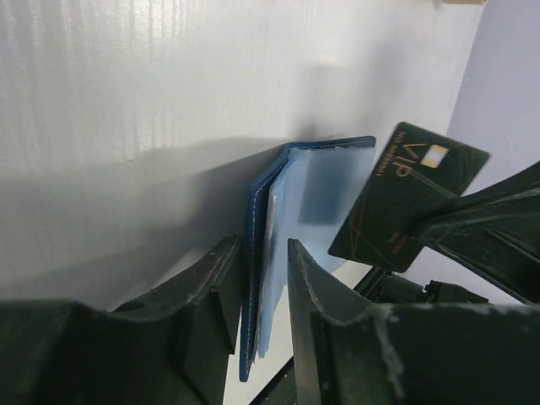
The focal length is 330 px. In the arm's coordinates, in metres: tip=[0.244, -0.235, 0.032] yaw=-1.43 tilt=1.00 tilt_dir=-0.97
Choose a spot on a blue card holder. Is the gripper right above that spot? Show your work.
Blue card holder: at (259, 190)
Where the gripper would land: (262, 240)
Gap right in the picture ~ 0.000 m
Gap up in the picture ~ 0.025 m
Picture right, in the arm's axes = (cos(yaw), sin(yaw)) = (cos(-1.43), sin(-1.43)) = (0.140, -0.990)
Picture up, in the arm's axes = (-sin(yaw), cos(yaw)) = (0.990, 0.140)
Move = gap right * picture right + gap up * picture up = 0.000 * (0.140, -0.990) + 0.025 * (0.990, 0.140) = (0.025, 0.004) m
New position = tip + move = (0.244, -0.235) + (0.025, 0.004) = (0.269, -0.231) m
Length of the move = sqrt(0.025**2 + 0.004**2) = 0.025 m
Lined up (within 0.02 m)? 0.025 >= 0.02, so no
